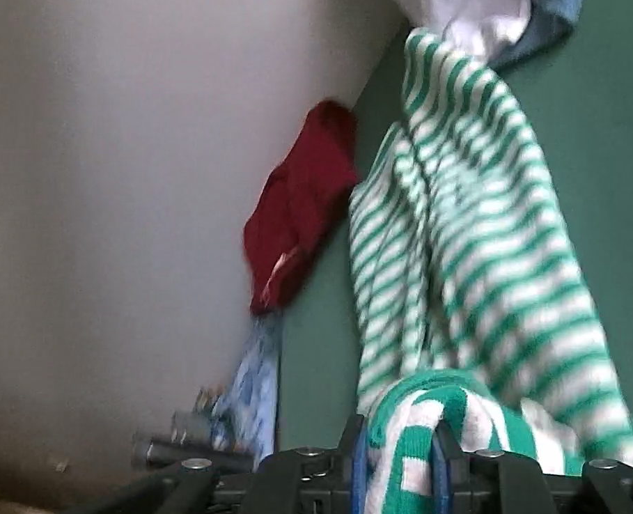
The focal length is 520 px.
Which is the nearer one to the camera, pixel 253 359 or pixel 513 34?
pixel 513 34

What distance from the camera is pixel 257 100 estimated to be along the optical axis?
73.1 centimetres

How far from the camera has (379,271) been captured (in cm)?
44.5

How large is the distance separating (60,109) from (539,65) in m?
0.690

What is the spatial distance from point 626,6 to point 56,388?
147.6 cm

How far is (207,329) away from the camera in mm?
1110

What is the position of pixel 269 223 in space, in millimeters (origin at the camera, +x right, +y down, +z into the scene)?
(-66, -47, 727)

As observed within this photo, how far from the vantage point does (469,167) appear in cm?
35.3

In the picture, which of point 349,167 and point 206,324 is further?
point 206,324

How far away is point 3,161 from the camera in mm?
774

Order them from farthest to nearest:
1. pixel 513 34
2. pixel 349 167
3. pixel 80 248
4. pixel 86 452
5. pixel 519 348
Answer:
pixel 86 452 > pixel 80 248 > pixel 349 167 > pixel 513 34 > pixel 519 348

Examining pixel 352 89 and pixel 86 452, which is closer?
pixel 352 89

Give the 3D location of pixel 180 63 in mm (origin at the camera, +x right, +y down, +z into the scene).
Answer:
(-198, -273, 683)

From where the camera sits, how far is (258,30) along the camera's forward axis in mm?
652

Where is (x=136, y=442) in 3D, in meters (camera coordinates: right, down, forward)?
(-0.301, 0.289, 0.767)

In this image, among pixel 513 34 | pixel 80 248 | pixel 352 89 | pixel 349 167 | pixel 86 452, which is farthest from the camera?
pixel 86 452

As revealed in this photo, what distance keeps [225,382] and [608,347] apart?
1.142 meters

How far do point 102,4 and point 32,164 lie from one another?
1.038 feet

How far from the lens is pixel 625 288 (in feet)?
0.696

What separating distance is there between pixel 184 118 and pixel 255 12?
198 mm

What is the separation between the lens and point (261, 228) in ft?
2.449

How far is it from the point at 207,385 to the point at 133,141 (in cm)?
71.2

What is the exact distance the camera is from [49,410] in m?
1.382
